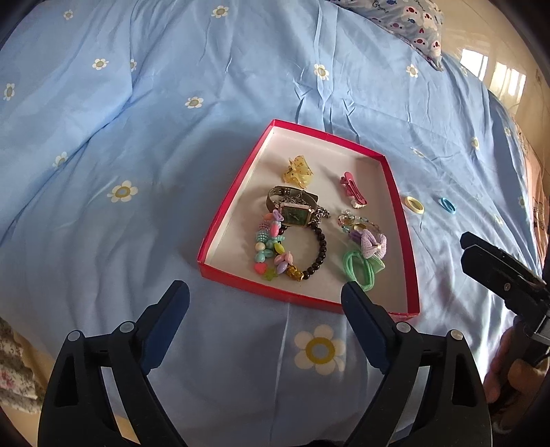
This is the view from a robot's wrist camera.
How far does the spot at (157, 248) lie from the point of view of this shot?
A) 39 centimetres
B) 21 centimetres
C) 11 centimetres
B) 21 centimetres
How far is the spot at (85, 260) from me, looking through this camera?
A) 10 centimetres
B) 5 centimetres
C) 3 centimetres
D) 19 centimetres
D) 19 centimetres
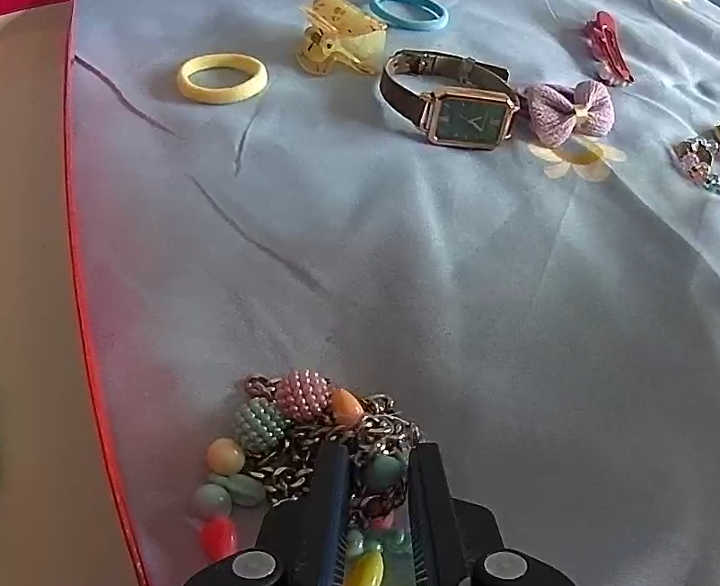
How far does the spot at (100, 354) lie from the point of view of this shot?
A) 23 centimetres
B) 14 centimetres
B) 14 centimetres
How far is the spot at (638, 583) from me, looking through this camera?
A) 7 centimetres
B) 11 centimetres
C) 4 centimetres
B) 11 centimetres
